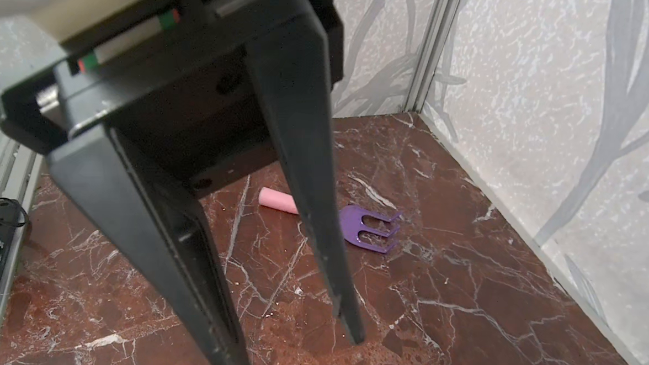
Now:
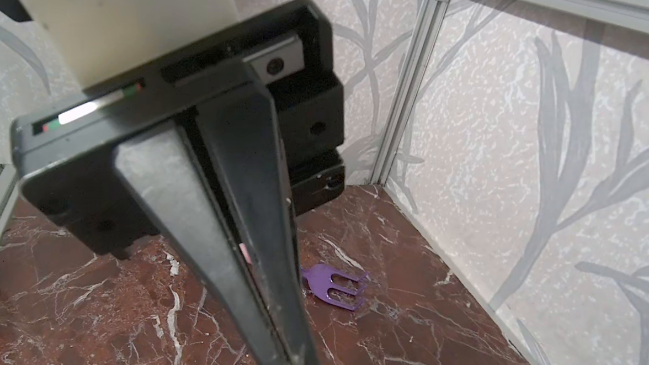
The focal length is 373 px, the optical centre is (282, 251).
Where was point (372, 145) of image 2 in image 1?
[406, 66]
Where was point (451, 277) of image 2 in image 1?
[492, 212]
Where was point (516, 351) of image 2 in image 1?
[561, 289]
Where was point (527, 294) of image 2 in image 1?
[578, 227]
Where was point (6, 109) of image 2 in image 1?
[20, 60]
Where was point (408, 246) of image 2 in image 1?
[446, 180]
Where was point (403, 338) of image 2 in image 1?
[438, 280]
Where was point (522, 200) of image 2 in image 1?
[580, 122]
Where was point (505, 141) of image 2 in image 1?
[563, 52]
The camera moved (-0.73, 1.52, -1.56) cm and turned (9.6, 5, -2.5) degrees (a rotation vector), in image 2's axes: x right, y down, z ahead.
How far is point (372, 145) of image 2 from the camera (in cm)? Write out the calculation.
In image 1: (406, 66)
Lens distortion: small, but non-square pixels can throw off triangulation
Depth ≈ 86.1 cm
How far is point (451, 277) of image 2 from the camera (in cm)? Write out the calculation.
In image 1: (492, 212)
Lens distortion: small
Without the rotation = (492, 212) rotated by (-9.6, -5, 2.5) degrees = (451, 283)
Parallax in y = 283 - 277 = 6 px, too small to triangulate
Depth ≈ 64.2 cm
